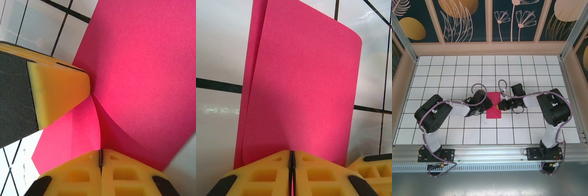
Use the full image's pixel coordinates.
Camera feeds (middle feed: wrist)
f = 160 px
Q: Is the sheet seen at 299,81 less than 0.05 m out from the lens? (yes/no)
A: No.
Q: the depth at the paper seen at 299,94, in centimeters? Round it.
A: 10
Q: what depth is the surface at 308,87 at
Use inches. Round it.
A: 4
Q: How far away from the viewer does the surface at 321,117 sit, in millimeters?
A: 116
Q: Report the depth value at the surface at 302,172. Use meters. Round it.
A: 0.07
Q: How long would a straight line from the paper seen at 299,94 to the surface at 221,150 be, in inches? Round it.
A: 2
